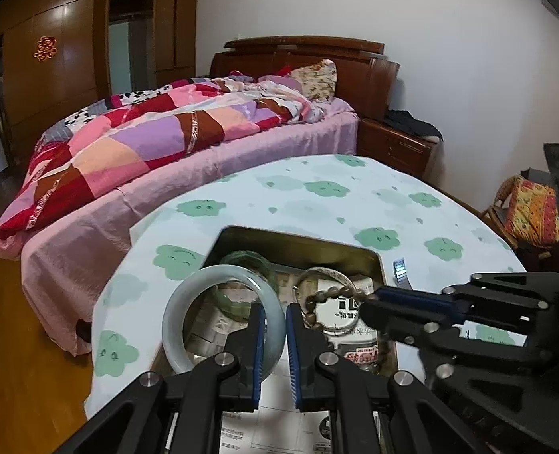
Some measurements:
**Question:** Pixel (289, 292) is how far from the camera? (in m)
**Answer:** Around 0.223 metres.

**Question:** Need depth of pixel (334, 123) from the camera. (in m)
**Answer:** Around 1.376 metres.

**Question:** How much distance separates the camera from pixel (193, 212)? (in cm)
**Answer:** Around 30.2 centimetres.

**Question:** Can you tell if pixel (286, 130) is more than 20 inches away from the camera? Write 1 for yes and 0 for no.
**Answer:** 1

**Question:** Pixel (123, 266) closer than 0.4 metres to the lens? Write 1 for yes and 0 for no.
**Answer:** 1

